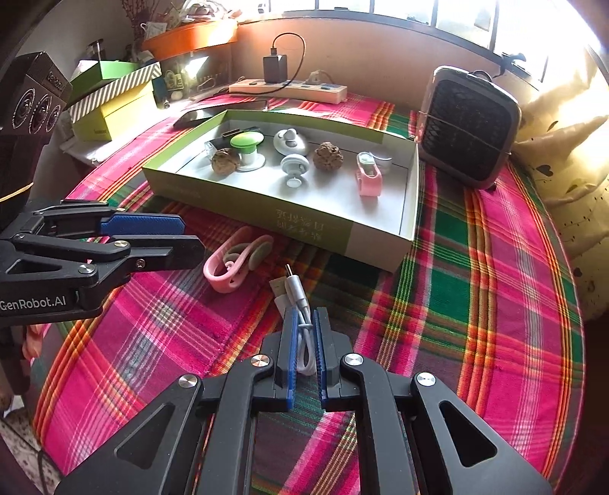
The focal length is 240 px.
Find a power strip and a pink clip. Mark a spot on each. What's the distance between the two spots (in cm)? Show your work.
Power strip: at (324, 93), depth ~ 36.0 cm
Pink clip: at (257, 249), depth ~ 15.2 cm
Offset in the image plane ~ 30.5 cm
Depth offset = 36.0 - 15.2 = 20.8 cm
Straight-line distance = sqrt(offset in the image plane**2 + depth offset**2) = sqrt(30.5**2 + 20.8**2) = 36.9 cm
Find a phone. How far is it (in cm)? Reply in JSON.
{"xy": [191, 119], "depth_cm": 30.9}
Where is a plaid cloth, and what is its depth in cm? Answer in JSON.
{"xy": [479, 308], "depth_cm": 13.6}
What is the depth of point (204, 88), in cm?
47.9
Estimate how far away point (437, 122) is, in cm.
19.8
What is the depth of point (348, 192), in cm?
20.2
